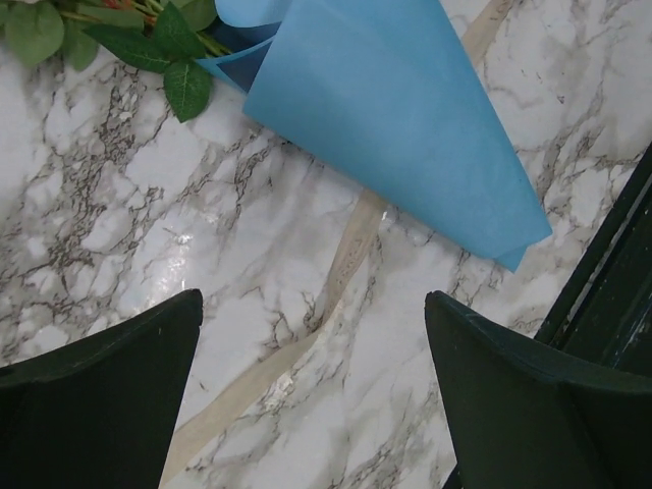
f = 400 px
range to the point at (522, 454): 3 inches
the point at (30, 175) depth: 11 inches
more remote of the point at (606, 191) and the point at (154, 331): the point at (606, 191)
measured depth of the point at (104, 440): 3 inches
